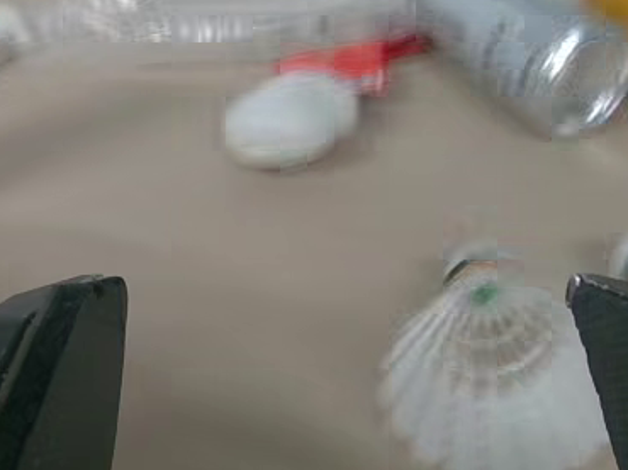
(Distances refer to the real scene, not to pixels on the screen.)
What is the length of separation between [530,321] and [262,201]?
0.123 meters

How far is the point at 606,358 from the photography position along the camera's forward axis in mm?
94

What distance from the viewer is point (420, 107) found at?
1.117ft

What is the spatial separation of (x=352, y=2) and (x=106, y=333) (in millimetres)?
432

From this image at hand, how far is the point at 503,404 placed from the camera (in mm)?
193

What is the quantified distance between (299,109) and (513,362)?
0.531 ft

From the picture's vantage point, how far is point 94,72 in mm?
421

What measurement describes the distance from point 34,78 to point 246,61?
140 mm

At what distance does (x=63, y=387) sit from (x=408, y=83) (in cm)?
31.7

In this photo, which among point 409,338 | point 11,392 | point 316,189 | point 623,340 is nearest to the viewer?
point 11,392

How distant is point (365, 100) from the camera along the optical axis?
13.70 inches

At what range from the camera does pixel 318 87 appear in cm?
32.2

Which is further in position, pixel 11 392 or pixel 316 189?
pixel 316 189

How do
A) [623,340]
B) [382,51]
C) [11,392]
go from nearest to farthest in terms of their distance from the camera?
[11,392], [623,340], [382,51]

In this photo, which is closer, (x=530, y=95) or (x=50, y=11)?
(x=530, y=95)

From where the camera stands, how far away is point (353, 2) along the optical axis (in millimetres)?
475

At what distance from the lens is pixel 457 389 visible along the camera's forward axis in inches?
7.81

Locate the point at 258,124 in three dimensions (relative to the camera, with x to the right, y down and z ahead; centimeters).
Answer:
(-2.6, -5.2, 31.0)

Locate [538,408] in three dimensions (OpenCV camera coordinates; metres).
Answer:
(0.063, 0.049, 0.192)

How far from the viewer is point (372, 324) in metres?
0.220

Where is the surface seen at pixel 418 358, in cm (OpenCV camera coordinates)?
(3.2, 3.8, 20.8)

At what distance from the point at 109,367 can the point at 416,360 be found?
135 mm
